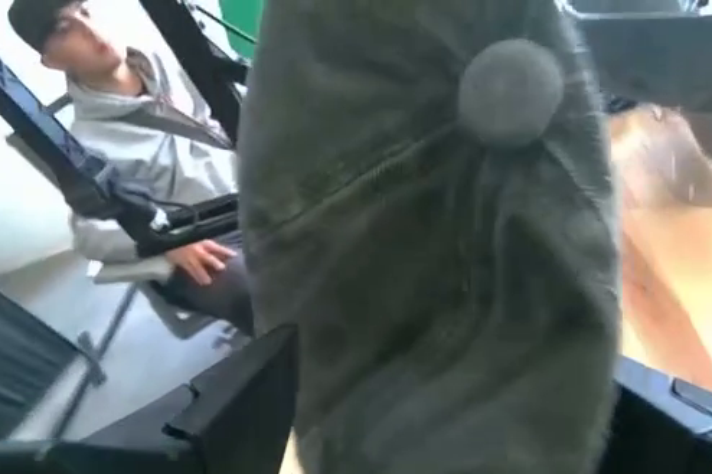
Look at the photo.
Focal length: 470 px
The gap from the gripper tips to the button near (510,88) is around 2.2 inches.
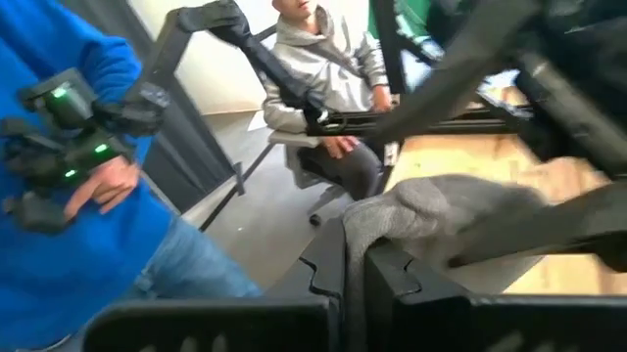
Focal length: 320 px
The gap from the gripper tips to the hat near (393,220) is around 0.7 inches.
